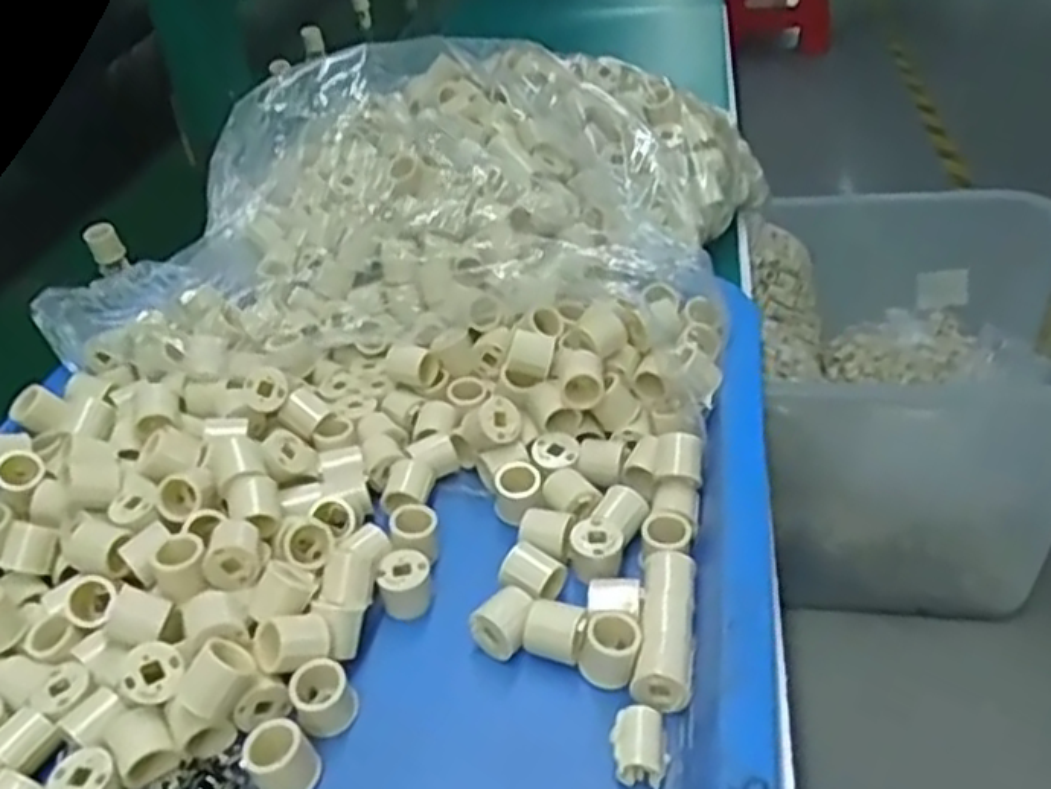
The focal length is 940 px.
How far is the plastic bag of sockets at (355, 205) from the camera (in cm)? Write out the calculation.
Opposite edges: (31, 309), (709, 268)
Actual span ≈ 38.0 cm
Span in pixels = √((709 − 31)² + (309 − 268)²) = 679 px
Depth = focal length × actual span / span in pixels = 940 × 38.0 / 679 = 52.6 cm
